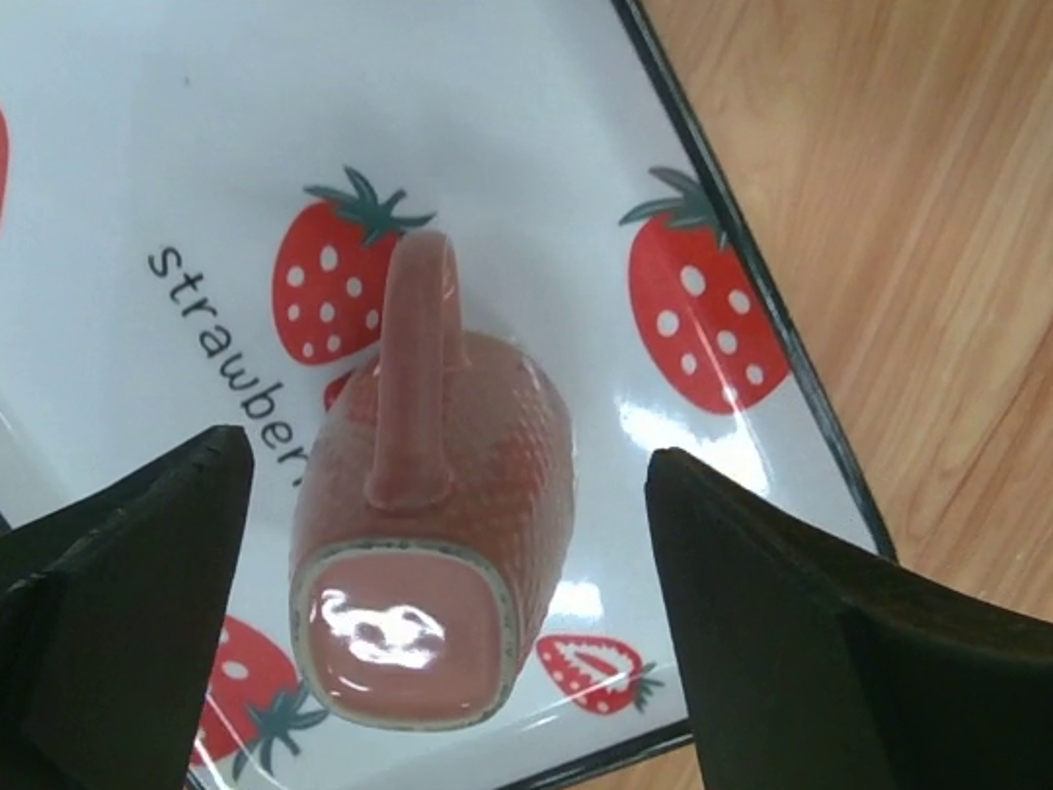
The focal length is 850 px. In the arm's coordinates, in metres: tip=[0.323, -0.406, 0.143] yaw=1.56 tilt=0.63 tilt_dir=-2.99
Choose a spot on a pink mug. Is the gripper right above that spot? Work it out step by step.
Pink mug: at (431, 533)
Where the gripper would land: (490, 306)
Offset right in the picture ≈ -0.004 m
Offset up in the picture ≈ -0.028 m
Picture right, in the arm's axes = (cos(yaw), sin(yaw)) = (cos(1.56), sin(1.56)) = (0.011, 1.000)
Picture up, in the arm's axes = (-sin(yaw), cos(yaw)) = (-1.000, 0.011)
Move = offset right * picture right + offset up * picture up = -0.004 * (0.011, 1.000) + (-0.028) * (-1.000, 0.011) = (0.028, -0.004) m
New position = tip + move = (0.323, -0.406) + (0.028, -0.004) = (0.351, -0.410) m
Distance to move = sqrt(0.028^2 + (-0.004)^2) = 0.028 m
Lined up (within 0.02 m)? 0.028 >= 0.02, so no
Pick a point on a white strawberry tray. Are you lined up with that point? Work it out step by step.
White strawberry tray: at (53, 80)
Where the gripper would land: (490, 306)
Offset right in the picture ≈ -0.136 m
Offset up in the picture ≈ 0.067 m
Picture right, in the arm's axes = (cos(yaw), sin(yaw)) = (cos(1.56), sin(1.56)) = (0.011, 1.000)
Picture up, in the arm's axes = (-sin(yaw), cos(yaw)) = (-1.000, 0.011)
Move = offset right * picture right + offset up * picture up = -0.136 * (0.011, 1.000) + 0.067 * (-1.000, 0.011) = (-0.068, -0.135) m
New position = tip + move = (0.323, -0.406) + (-0.068, -0.135) = (0.255, -0.541) m
Distance to move = sqrt((-0.068)^2 + (-0.135)^2) = 0.151 m
Lined up (within 0.02 m)? 0.151 >= 0.02, so no
